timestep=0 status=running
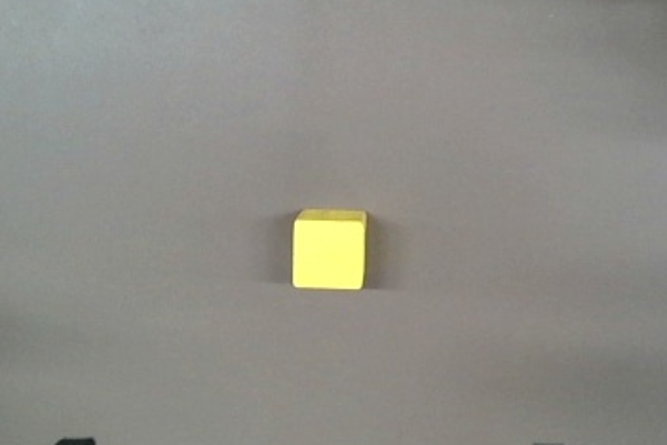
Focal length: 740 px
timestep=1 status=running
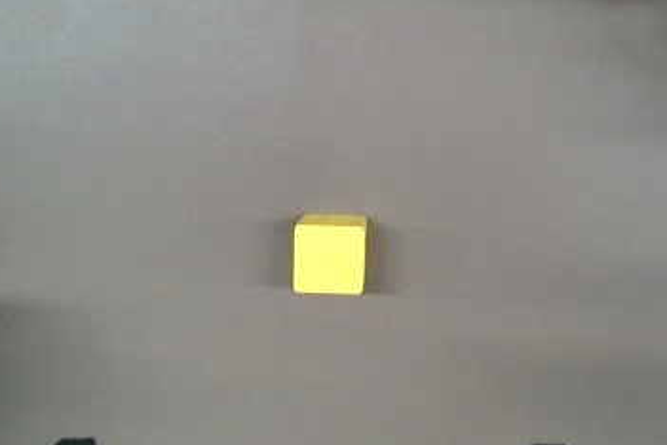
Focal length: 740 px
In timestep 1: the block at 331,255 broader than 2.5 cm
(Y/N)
Y
